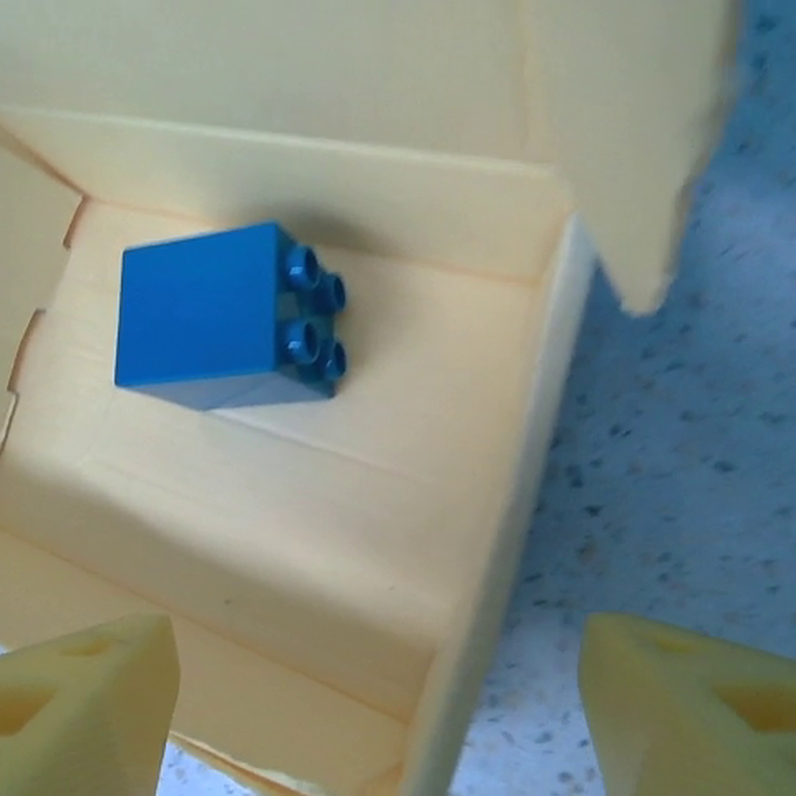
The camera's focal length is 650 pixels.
Should the gripper go down or up in the frame to narrow its gap to the blue cube located at (226, 314)?
Answer: up
left or right: which way must the blue cube located at (226, 314) shift to be centred horizontally in the frame?
Answer: right
To get to the blue cube located at (226, 314), must the paper box located at (458, 148) move right or left in the picture?
Answer: left
